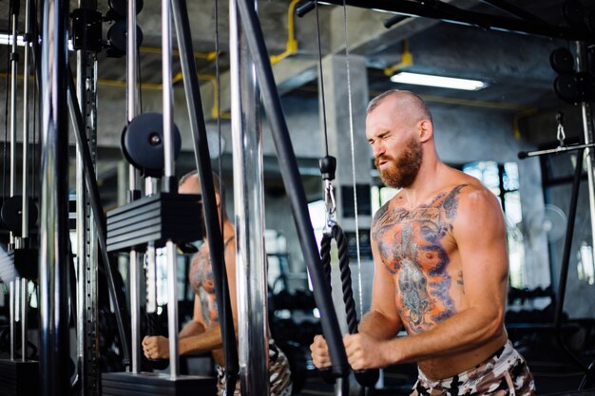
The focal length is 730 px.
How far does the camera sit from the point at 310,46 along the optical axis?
759 centimetres

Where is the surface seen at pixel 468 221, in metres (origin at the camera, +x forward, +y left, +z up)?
(2.45, -0.58, -0.08)

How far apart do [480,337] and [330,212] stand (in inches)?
29.4

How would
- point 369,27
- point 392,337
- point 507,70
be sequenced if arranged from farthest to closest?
point 507,70 > point 369,27 > point 392,337

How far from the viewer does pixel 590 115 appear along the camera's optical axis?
15.2 ft

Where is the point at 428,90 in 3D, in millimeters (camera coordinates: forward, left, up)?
(9875, -1777, 1461)

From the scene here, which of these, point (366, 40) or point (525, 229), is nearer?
point (366, 40)

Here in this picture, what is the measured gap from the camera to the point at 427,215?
2.62m

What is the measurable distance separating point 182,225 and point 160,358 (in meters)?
0.92

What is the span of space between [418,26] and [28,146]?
517cm

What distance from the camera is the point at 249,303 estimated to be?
57.1 inches

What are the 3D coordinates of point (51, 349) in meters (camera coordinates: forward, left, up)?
(1.20, 0.41, -0.25)

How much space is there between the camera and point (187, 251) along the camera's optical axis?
2291 mm

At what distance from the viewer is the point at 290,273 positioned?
13625 mm

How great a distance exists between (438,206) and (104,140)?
626cm

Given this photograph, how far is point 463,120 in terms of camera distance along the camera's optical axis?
35.8 ft

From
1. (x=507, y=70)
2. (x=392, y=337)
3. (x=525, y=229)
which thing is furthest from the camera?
(x=525, y=229)

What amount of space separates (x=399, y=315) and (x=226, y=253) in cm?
83

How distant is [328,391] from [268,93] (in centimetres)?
745

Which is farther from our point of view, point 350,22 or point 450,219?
point 350,22

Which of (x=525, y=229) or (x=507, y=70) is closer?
(x=507, y=70)

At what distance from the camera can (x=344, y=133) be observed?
755 cm

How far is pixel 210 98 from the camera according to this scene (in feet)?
31.2
